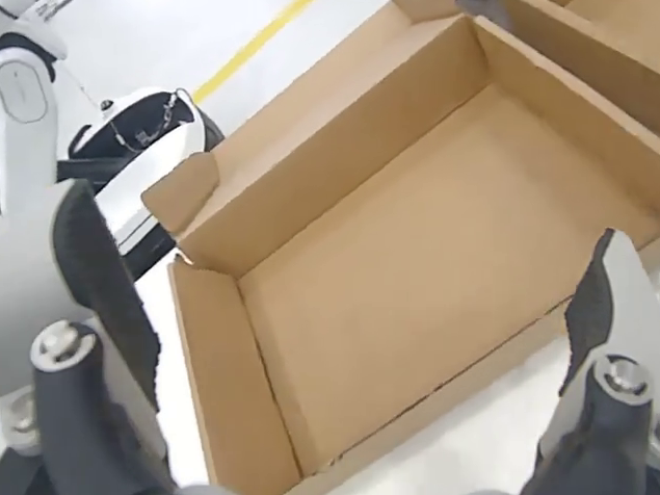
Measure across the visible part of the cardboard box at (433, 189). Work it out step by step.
Physical span ≈ 32.2 cm
Edges: (186, 358), (585, 86)
Span in the image = sqrt((585 - 186)^2 + (358 - 86)^2) = 483 px
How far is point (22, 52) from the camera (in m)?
1.147
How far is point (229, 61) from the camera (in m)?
2.111
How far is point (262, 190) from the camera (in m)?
0.424
